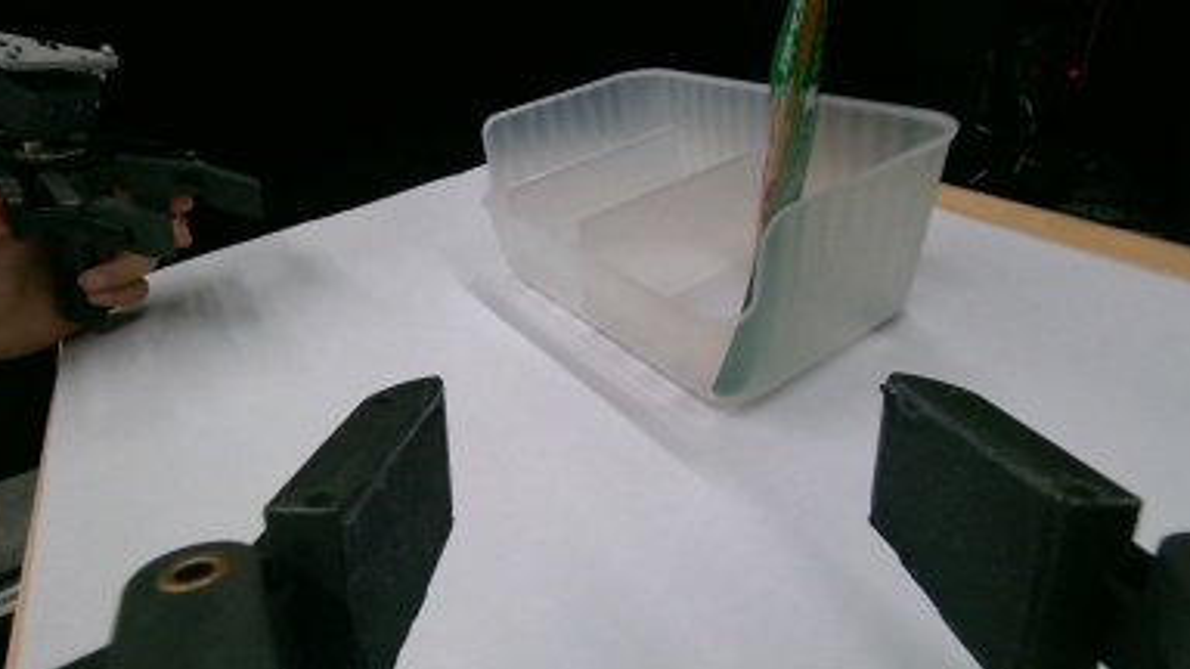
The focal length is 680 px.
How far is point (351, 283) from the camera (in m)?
0.45
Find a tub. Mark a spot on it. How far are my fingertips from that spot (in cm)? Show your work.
Where the fingertips would meet: at (659, 410), depth ≈ 11.2 cm
Tub: at (863, 218), depth ≈ 26.6 cm
Forward = object depth - fingertip depth = 26.6 - 11.2 = 15.4 cm
Right of the fingertips ≈ 9.3 cm
Down from the fingertips ≈ -6.7 cm
Straight-line distance = sqrt(forward^2 + right^2 + down^2) = sqrt(15.4^2 + 9.3^2 + (-6.7)^2) = 19.2 cm
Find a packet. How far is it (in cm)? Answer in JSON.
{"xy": [779, 171], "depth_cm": 24.0}
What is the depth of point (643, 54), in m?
1.49
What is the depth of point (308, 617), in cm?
6.8
